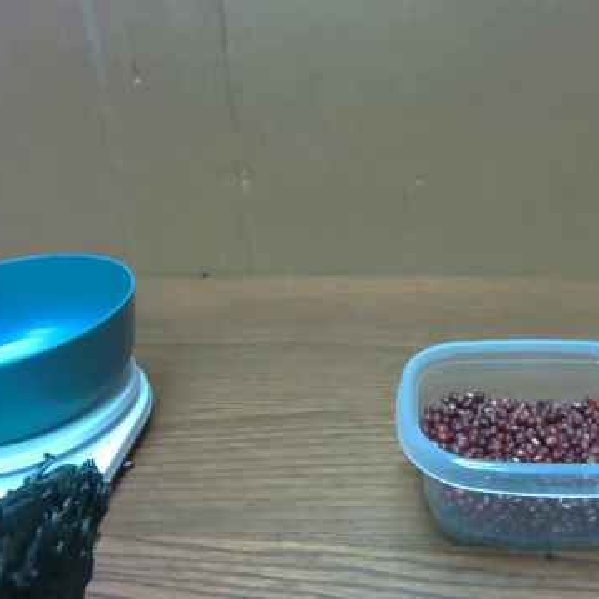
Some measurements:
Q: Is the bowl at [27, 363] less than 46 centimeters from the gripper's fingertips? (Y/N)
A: Y
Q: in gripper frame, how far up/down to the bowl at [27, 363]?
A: 8.3 centimeters down
